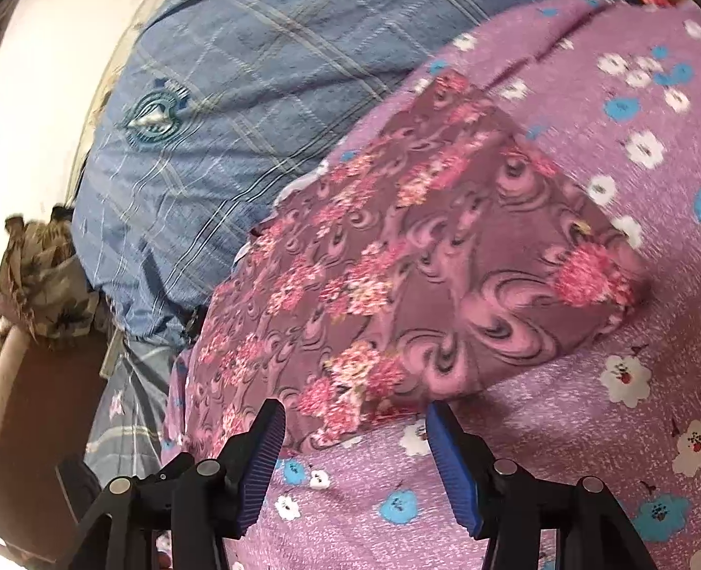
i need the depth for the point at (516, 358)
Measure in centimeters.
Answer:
10.2 centimeters from the camera.
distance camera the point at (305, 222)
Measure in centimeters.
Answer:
32.4 centimeters from the camera.
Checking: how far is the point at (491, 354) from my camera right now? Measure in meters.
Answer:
The camera is 0.108 meters from the point at (491, 354).
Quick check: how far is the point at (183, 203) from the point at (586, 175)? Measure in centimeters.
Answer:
roughly 49.7 centimeters
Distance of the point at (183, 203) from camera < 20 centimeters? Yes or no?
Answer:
no
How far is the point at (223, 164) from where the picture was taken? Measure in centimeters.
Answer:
39.8 centimeters from the camera.
